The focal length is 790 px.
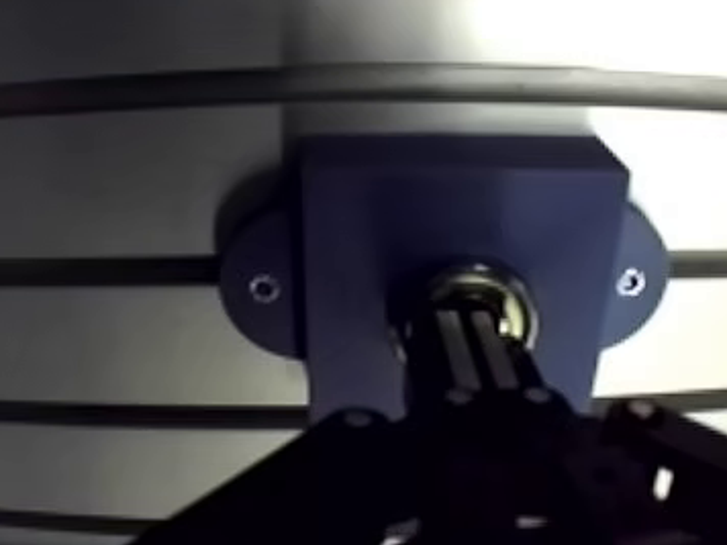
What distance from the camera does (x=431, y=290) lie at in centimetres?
17.7

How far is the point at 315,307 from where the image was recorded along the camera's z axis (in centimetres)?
18.3

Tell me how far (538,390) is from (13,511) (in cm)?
20.6

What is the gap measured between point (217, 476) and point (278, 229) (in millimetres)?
94

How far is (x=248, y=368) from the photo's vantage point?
8.71 inches

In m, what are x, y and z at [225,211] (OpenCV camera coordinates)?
(-0.035, -0.016, 0.198)

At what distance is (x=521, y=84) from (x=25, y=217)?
134 mm

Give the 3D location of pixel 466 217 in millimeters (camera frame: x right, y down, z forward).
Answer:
(23, -12, 174)

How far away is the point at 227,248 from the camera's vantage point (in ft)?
0.64

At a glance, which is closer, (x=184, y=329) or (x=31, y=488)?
(x=184, y=329)

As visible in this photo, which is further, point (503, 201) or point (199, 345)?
point (199, 345)

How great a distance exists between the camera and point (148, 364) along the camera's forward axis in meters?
0.22

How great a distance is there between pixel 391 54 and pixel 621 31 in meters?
0.06

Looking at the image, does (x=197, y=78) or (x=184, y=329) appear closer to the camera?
(x=197, y=78)

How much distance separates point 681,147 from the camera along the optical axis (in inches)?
7.66

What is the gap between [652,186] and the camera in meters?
0.20

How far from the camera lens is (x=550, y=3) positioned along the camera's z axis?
6.90 inches
